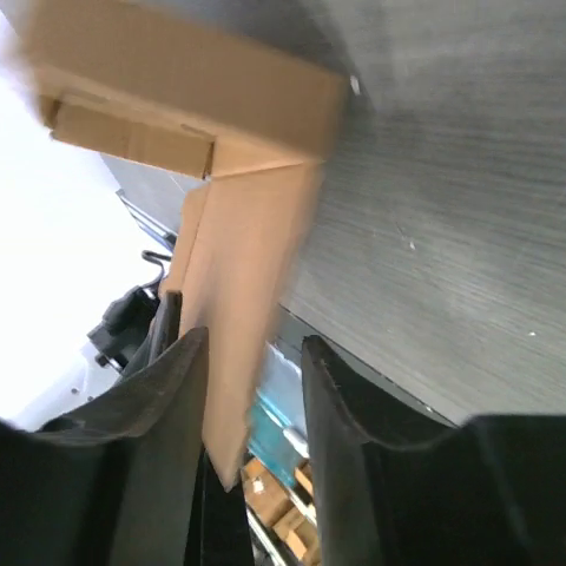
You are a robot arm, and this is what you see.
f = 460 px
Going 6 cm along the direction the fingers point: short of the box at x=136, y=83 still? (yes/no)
no

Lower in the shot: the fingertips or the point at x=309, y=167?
the fingertips

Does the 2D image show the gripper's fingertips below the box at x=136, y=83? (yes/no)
yes

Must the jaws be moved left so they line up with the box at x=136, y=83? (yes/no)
yes

